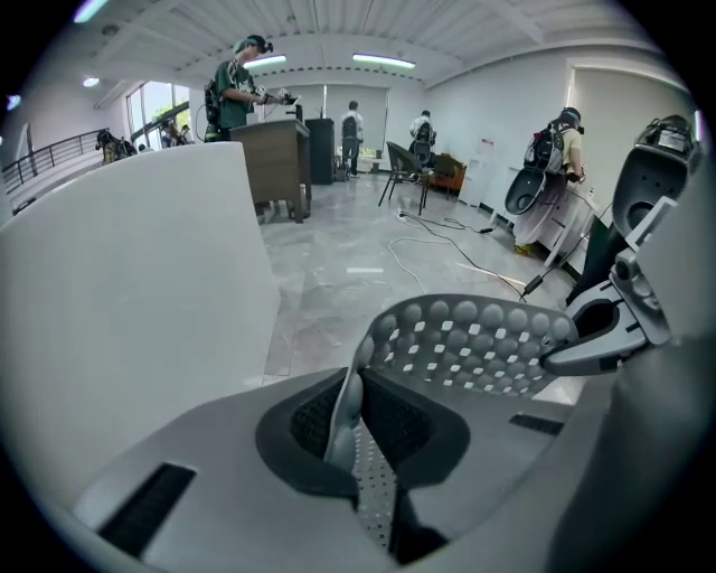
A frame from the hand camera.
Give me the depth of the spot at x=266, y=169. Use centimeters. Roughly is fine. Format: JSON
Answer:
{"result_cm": 95}
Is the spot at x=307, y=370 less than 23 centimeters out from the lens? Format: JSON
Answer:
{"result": false}
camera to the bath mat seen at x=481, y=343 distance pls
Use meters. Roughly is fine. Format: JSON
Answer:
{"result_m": 0.13}
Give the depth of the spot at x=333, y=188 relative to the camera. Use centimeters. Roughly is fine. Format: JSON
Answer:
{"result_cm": 225}
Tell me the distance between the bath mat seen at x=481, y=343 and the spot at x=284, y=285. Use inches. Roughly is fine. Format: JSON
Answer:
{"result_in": 30}
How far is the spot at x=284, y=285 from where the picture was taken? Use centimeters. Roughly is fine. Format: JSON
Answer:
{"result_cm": 74}
